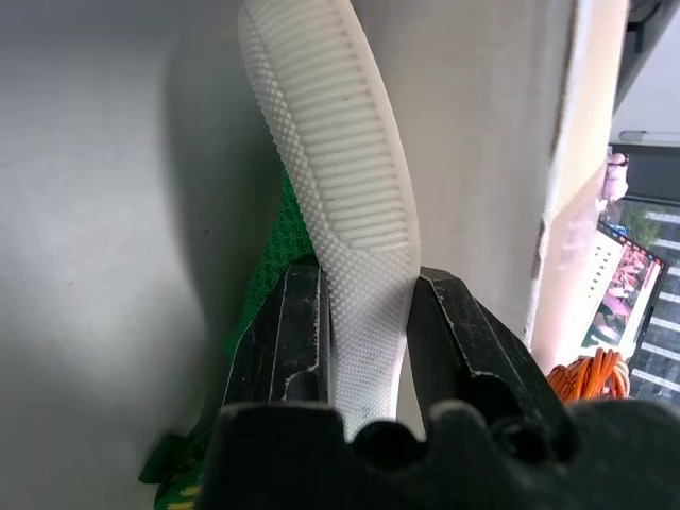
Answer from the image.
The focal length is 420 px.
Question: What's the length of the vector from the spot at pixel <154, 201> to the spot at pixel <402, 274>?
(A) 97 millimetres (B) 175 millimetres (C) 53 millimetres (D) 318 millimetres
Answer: (C)

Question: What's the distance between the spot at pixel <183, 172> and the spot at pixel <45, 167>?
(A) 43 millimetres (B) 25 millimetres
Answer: (B)

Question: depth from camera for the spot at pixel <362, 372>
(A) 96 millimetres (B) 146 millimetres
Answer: (A)

